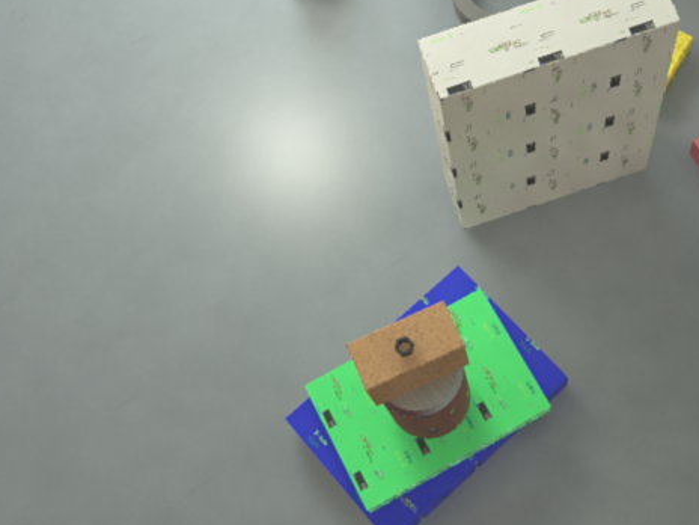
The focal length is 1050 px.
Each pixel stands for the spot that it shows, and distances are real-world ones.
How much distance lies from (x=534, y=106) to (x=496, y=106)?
0.04 metres

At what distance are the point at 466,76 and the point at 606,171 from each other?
0.28 m

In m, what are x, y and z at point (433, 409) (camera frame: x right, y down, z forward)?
(0.066, 0.115, 0.822)

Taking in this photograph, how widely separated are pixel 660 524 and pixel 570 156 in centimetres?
33.6

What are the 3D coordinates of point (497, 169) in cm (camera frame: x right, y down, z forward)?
(13.3, -8.3, 92.7)

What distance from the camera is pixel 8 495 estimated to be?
1027mm

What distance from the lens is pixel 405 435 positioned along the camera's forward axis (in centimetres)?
92.8

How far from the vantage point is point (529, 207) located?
40.63 inches

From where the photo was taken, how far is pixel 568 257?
1.01 metres

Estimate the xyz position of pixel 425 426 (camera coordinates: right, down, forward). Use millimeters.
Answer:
(63, 134, 863)

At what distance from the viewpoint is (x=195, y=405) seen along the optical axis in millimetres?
1025

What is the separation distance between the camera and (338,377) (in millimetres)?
956

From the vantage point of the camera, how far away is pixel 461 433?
92.0 centimetres

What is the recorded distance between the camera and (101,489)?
101.3cm

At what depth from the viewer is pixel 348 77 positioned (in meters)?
1.11
